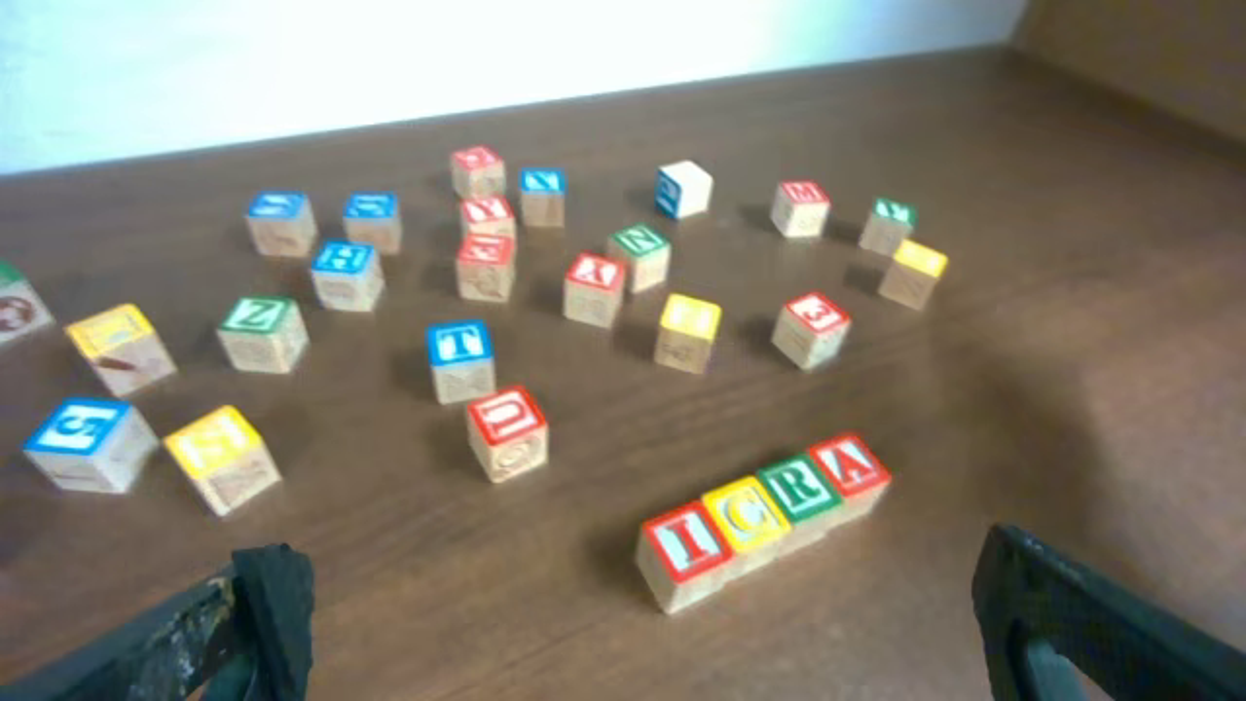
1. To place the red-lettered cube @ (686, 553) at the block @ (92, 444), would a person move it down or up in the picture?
Up
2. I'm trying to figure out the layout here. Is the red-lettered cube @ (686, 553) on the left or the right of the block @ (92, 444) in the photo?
Right
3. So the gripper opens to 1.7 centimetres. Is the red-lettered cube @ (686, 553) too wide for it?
Yes
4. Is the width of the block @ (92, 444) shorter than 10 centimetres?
Yes
